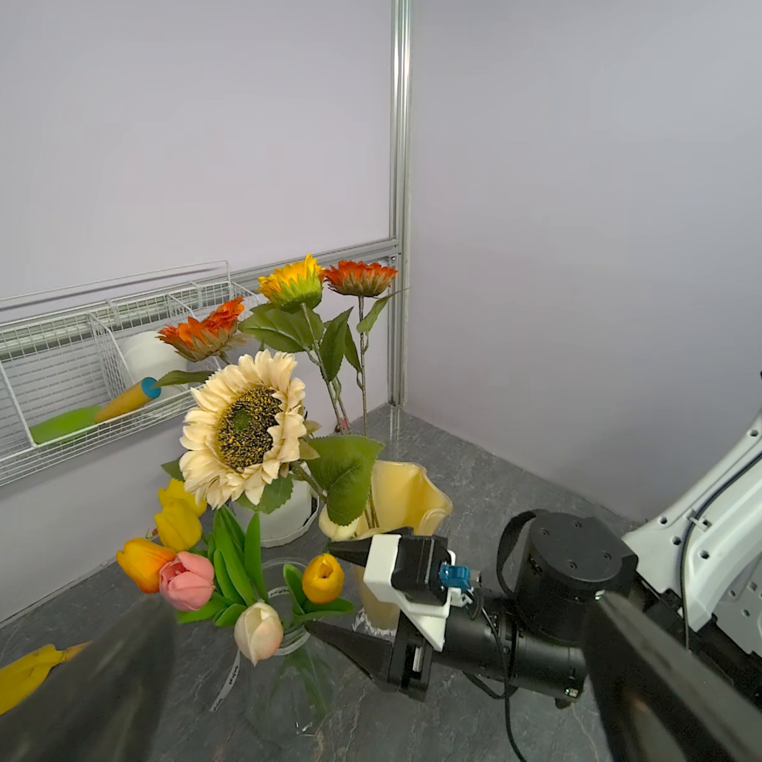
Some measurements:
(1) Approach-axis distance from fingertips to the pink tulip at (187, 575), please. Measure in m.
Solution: 0.159
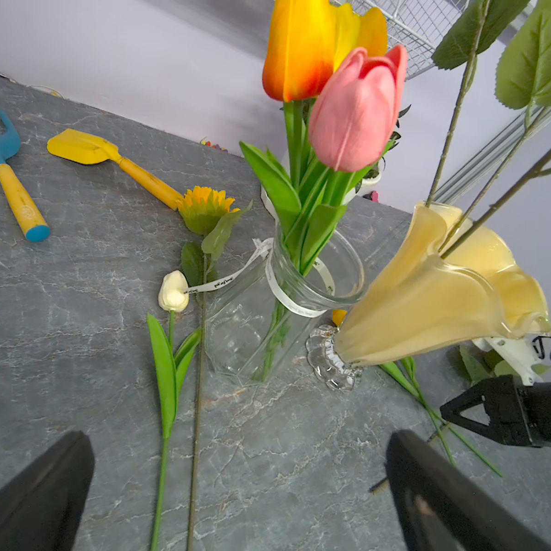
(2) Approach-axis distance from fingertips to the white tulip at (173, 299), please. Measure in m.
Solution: 0.241
